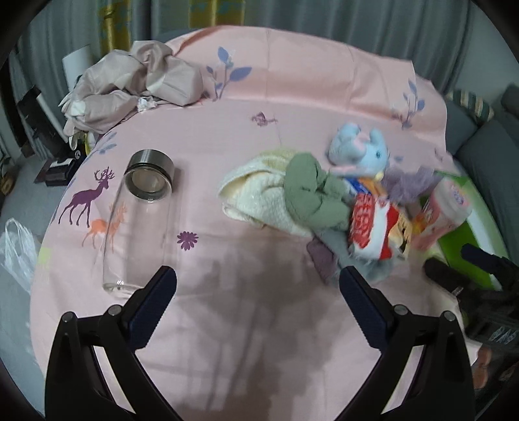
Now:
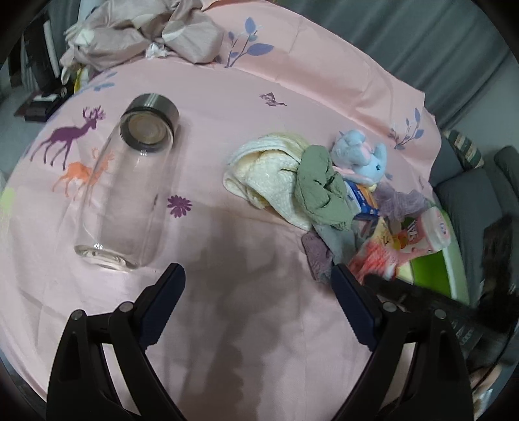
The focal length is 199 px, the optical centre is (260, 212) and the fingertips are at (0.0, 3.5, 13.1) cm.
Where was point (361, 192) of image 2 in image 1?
[364, 185]
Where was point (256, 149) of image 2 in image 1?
[236, 176]
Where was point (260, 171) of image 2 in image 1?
[245, 195]
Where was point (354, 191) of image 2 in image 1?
[355, 187]
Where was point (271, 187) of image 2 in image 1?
[258, 208]
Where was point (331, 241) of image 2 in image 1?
[335, 244]
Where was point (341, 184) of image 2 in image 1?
[337, 183]
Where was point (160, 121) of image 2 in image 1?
[156, 173]
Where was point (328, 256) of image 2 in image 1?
[333, 260]
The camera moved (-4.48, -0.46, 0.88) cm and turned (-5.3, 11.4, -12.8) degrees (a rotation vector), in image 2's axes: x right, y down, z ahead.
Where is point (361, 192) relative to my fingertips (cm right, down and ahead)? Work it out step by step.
In image 1: (364, 185)
Lens distortion: significant, but it mostly cancels in the depth
Without the rotation = (364, 185) rotated by (5.3, -11.4, 12.8) degrees = (324, 187)
Disparity in x = 324 - 361 = -37 px
Pixels from centre = 324 - 260 = 64 px
Depth = (focal length * move right - pixels from centre * move ahead) / disparity = (199 * (-4.48) - 64 * 0.88) / (-37) = (-891.52 - 56.32) / (-37) = -947.84 / (-37) = 25.6 cm
Right of the camera: about 14.4 cm
Down from the camera: about -2.8 cm
From the fingertips = (right, down, depth) - fingertips = (14.4, -2.8, 25.6) - (0.0, 3.5, 13.1) = (14.4, -6.3, 12.5) cm
Between the fingers? no
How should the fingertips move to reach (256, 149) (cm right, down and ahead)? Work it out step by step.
In image 1: (236, 176)
Lens distortion: small
Without the rotation = (236, 176) rotated by (5.3, -11.4, 12.8) degrees = (205, 145)
Disparity in x = 205 - 256 = -51 px
Pixels from centre = 205 - 260 = -55 px
Depth = (focal length * move right - pixels from centre * move ahead) / disparity = (199 * (-4.48) - (-55) * 0.88) / (-51) = (-891.52 - (-48.4)) / (-51) = -843.12 / (-51) = 16.5 cm
Right of the camera: about -0.3 cm
Down from the camera: about -5.4 cm
From the fingertips = (right, down, depth) - fingertips = (-0.3, -5.4, 16.5) - (0.0, 3.5, 13.1) = (-0.3, -8.9, 3.4) cm
Between the fingers? no
